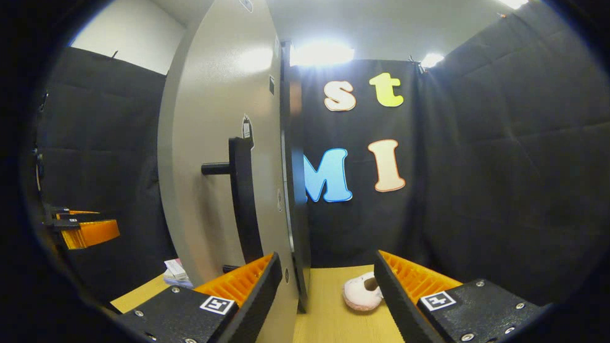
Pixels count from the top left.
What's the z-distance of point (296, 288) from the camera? 16.7 inches
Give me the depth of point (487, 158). 21.1 inches
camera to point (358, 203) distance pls 36.5 inches
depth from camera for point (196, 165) 5.8 inches
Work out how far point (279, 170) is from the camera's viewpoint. 15.8 inches
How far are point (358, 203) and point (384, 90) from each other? 30.3 inches
